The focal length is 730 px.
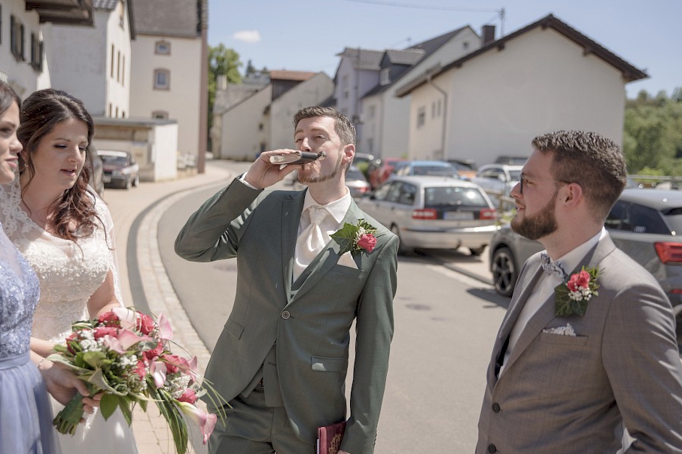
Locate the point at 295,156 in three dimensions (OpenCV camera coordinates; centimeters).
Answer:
(-18, -29, 295)

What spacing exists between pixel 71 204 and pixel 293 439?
4.85 ft

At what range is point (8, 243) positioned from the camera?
2.43 meters

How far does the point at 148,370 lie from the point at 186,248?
32.3 inches

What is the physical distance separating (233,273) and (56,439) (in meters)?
10.2

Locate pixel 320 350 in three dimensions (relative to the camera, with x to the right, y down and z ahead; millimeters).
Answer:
(-83, 498, 2928)

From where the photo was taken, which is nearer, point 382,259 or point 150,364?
point 150,364

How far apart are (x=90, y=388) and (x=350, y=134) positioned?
5.11 ft

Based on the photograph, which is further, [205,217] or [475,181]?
[475,181]

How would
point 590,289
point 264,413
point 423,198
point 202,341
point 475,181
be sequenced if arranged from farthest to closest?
point 475,181 > point 423,198 > point 202,341 > point 264,413 > point 590,289

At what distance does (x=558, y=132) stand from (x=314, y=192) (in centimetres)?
111

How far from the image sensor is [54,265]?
3150mm

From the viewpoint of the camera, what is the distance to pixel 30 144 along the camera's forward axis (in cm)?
309

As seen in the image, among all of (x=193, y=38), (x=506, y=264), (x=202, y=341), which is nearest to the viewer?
(x=202, y=341)

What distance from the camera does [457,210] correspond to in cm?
1510

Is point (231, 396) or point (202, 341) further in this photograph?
point (202, 341)

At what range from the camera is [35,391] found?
247 centimetres

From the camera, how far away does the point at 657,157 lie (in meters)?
69.1

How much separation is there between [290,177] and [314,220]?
39032 millimetres

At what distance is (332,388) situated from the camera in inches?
116

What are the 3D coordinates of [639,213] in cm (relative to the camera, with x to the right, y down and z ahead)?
(372, -16, 913)

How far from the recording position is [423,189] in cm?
1517

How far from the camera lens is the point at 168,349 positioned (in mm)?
2665
